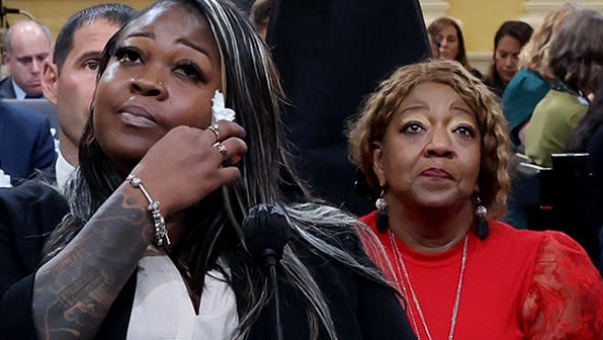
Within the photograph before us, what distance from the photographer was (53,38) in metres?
9.76

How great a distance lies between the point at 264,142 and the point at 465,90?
1.09 metres

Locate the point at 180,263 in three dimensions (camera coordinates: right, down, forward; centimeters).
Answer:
(-17, 13, 204)

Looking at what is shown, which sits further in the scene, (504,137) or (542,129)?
(542,129)

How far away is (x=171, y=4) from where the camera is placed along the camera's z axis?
2048 millimetres

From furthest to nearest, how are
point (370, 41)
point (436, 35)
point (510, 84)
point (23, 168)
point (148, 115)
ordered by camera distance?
point (436, 35), point (510, 84), point (23, 168), point (370, 41), point (148, 115)

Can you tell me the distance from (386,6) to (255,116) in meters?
0.76

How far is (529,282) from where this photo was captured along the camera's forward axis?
3035 mm

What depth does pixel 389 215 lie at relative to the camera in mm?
3165

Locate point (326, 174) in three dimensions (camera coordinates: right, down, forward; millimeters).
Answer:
(51, 9, 2945)

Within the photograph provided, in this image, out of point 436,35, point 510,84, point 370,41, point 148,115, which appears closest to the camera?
point 148,115

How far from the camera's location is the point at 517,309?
3014 mm

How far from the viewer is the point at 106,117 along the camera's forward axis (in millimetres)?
1983

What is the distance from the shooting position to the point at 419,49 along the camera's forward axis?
2.85 metres

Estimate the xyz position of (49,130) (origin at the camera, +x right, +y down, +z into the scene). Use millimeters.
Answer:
(-949, -150, 5353)

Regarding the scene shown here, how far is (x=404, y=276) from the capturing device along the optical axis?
3.09 m

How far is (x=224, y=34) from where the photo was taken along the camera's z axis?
204cm

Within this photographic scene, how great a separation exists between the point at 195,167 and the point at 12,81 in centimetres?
600

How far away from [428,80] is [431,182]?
22 centimetres

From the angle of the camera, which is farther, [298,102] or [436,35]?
[436,35]

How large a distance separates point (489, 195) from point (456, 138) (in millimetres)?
162

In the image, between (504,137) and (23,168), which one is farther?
(23,168)

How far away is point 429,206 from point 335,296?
1083 millimetres
